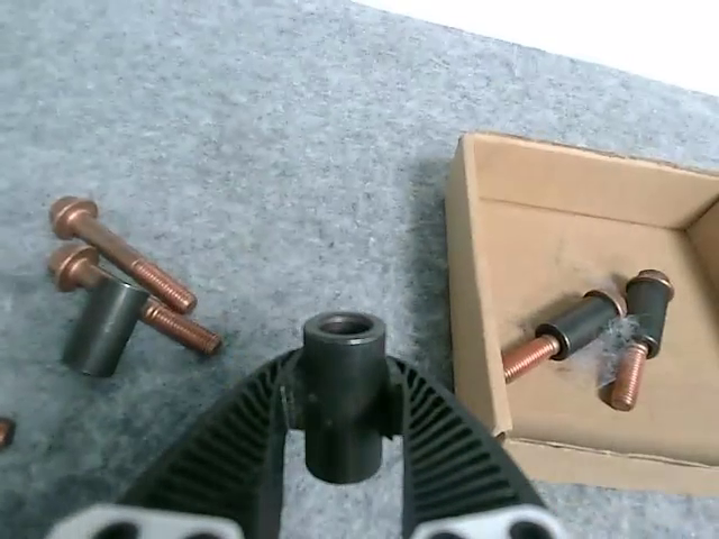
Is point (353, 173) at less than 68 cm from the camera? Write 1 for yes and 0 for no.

1

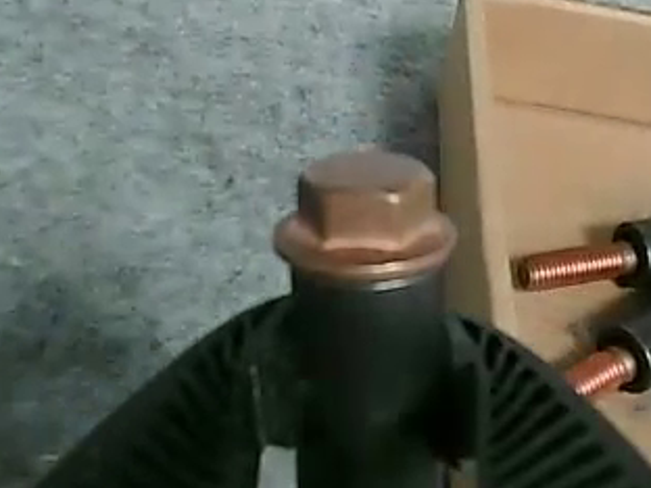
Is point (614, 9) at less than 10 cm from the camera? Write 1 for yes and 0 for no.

0

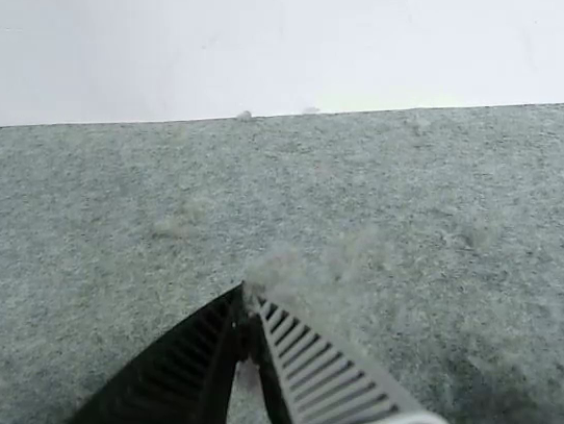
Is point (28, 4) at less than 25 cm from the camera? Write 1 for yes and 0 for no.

0

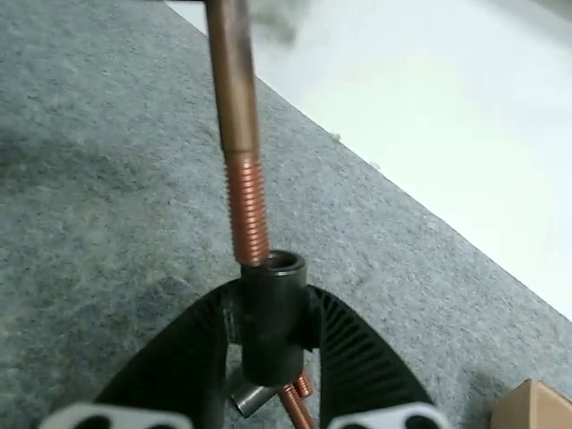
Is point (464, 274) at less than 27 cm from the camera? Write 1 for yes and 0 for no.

0

